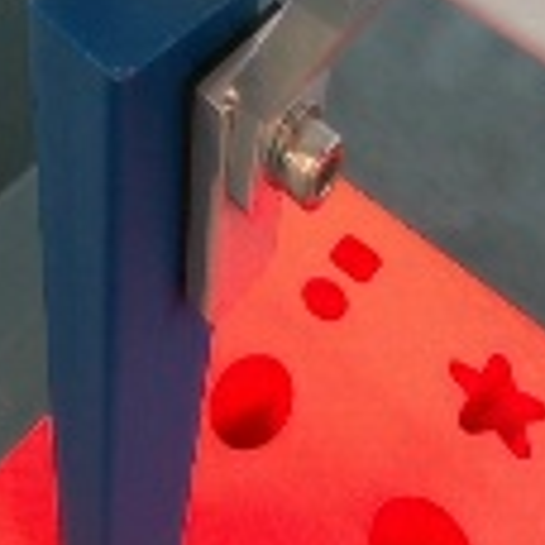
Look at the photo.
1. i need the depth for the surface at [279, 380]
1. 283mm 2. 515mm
1. 283mm
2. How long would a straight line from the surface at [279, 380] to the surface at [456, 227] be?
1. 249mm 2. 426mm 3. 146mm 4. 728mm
3. 146mm
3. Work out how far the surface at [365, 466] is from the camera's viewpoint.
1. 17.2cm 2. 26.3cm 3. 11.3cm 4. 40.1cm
2. 26.3cm
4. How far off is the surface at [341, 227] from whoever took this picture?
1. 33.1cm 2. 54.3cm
1. 33.1cm
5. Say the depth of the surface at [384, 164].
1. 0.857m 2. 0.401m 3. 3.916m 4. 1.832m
2. 0.401m
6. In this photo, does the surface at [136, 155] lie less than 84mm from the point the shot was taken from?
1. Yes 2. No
2. No
